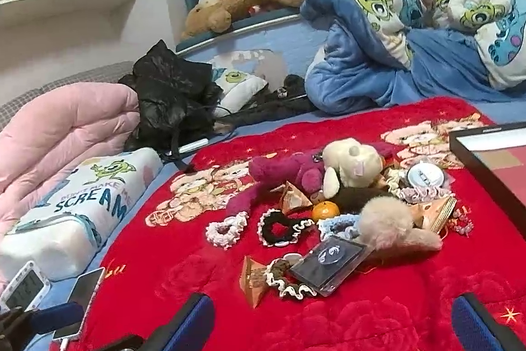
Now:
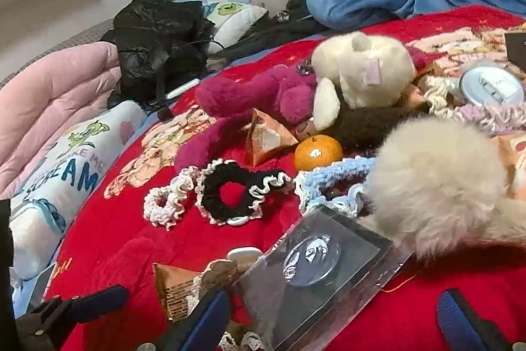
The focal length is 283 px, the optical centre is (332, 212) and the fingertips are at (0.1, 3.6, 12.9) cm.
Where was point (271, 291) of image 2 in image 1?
[311, 267]
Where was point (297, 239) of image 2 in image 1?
[322, 248]
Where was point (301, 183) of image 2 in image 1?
[321, 225]
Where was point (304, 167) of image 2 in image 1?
[319, 218]
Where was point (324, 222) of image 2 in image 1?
[335, 241]
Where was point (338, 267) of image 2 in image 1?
[343, 256]
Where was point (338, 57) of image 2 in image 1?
[339, 155]
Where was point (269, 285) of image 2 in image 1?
[310, 265]
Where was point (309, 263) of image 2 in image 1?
[331, 255]
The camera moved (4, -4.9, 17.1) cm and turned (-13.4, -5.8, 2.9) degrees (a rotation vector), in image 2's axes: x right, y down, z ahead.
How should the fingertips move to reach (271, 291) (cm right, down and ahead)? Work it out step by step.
Same point in image 1: (311, 267)
Lens distortion: small
Corrected for the turn = (311, 267) rotated by (13.4, 5.8, -2.9) degrees = (341, 200)
Shift in y = 200 - 291 = -91 px
Pixels from centre = 200 - 212 = -12 px
Depth = (focal length * move down - pixels from centre * move ahead) / shift = (283 * (-4.9) - (-12) * 17.1) / (-91) = (-1386.7 - (-205.2)) / (-91) = -1181.5 / (-91) = 13.0 cm
Right of the camera ≈ -3.0 cm
Down from the camera ≈ 3.8 cm
From the fingertips = (right, down, depth) - fingertips = (-3.0, 3.8, 13.0) - (0.1, 3.6, 12.9) = (-3.1, 0.2, 0.1) cm
Would the fingertips close on that exact spot? maybe
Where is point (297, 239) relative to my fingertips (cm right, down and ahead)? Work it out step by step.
Same point in image 1: (322, 248)
Lens distortion: small
Corrected for the turn = (322, 248) rotated by (13.4, 5.8, -2.9) degrees = (351, 181)
Shift in y = 181 - 239 = -58 px
Pixels from centre = 181 - 212 = -31 px
Depth = (focal length * move down - pixels from centre * move ahead) / shift = (283 * (-4.9) - (-31) * 17.1) / (-58) = (-1386.7 - (-530.1)) / (-58) = -856.6 / (-58) = 14.8 cm
Right of the camera = (x - centre x) * depth / focal length = (297 - 332) * 14.8 / 283 = -1.8 cm
Down from the camera = (y - centre y) * depth / focal length = (239 - 212) * 14.8 / 283 = 1.4 cm
From the fingertips = (right, down, depth) - fingertips = (-1.8, 1.4, 14.8) - (0.1, 3.6, 12.9) = (-1.9, -2.2, 1.9) cm
Would the fingertips close on that exact spot? no
